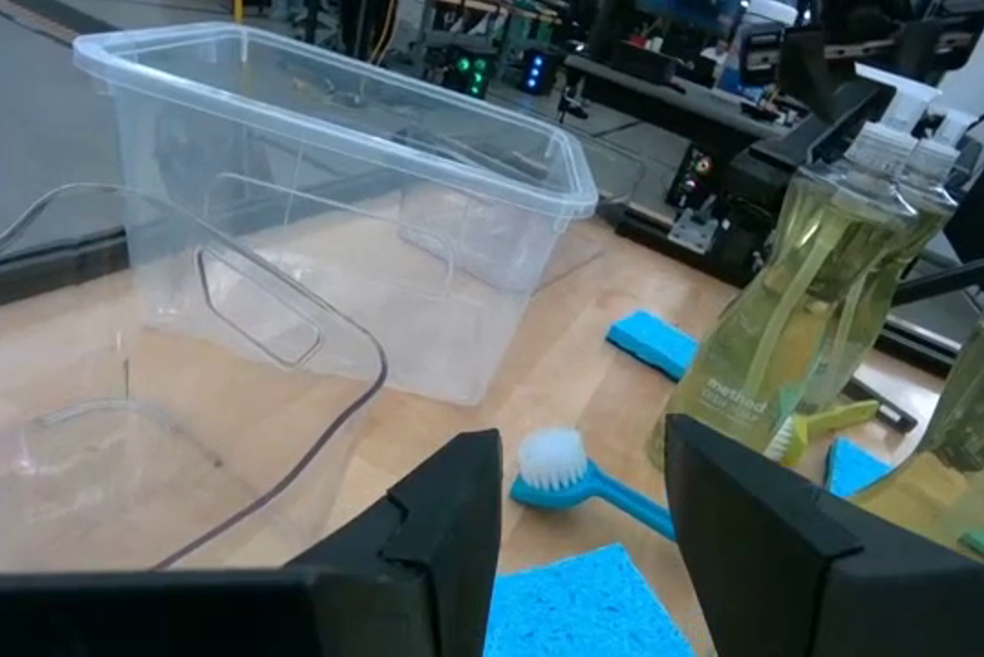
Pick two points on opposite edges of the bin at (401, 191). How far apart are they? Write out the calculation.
Physical span ≈ 24.7 cm
Opposite edges: (105, 34), (532, 290)
Span in pixels = sqrt((532 - 105)^2 + (290 - 34)^2) = 498 px
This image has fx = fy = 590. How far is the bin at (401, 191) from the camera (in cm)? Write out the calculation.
Distance from the camera = focal length * physical span / span in pixels = 590 * 24.7 / 498 = 29.3 cm
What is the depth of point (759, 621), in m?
0.072
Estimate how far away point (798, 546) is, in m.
0.063
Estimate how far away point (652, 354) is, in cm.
48.0
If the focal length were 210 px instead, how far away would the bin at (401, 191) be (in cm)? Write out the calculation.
Distance from the camera = focal length * physical span / span in pixels = 210 * 24.7 / 498 = 10.4 cm
